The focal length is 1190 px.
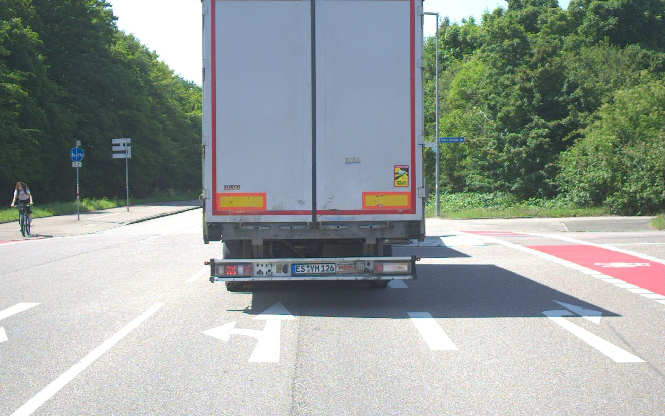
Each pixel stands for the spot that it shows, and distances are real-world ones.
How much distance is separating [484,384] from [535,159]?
138 ft

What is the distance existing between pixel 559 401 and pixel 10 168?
199ft

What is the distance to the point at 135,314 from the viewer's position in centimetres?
1344

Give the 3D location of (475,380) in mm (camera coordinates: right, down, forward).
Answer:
(1116, 1348, 9132)

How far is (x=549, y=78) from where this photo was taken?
4971 cm

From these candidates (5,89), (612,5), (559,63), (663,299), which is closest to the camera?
(663,299)

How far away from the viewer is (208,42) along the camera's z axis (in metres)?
13.0

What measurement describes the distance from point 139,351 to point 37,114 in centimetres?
6776

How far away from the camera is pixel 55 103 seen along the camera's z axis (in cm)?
7949

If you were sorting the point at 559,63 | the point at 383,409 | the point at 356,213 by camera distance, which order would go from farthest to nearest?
1. the point at 559,63
2. the point at 356,213
3. the point at 383,409

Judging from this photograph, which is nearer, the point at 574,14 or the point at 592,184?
the point at 592,184

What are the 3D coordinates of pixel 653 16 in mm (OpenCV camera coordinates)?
(15602, -8991, 57338)

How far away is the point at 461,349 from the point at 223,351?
2.16 meters

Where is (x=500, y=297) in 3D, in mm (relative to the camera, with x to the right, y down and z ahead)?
(2196, 1196, 15316)

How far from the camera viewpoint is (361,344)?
11.1 m

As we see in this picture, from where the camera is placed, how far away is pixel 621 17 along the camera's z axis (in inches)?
2269

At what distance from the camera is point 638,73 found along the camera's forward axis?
4812 cm

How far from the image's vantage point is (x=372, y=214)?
515 inches

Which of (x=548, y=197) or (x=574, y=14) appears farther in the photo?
(x=574, y=14)

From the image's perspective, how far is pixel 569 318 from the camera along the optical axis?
518 inches

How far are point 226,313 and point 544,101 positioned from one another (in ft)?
124

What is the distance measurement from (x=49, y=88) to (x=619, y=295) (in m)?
67.0

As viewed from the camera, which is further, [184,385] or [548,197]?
[548,197]
